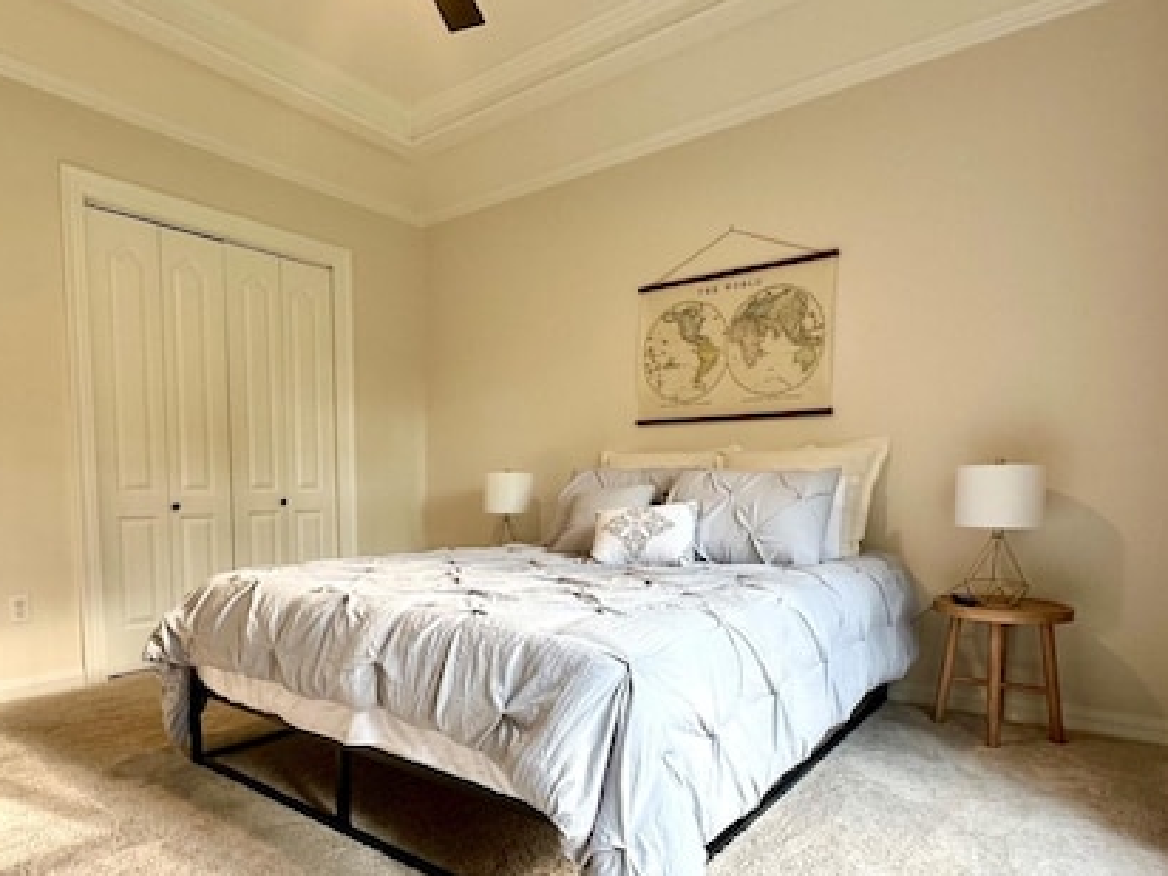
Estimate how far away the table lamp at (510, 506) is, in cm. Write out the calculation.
Edges: (508, 469), (508, 543)
Actual size ≈ 41.5 cm
Size in the image = 543 - 469 = 74 px
Focal length ≈ 730 px
Distance from the camera = focal length * actual size / size in the image = 730 * 41.5 / 74 = 409.4 cm
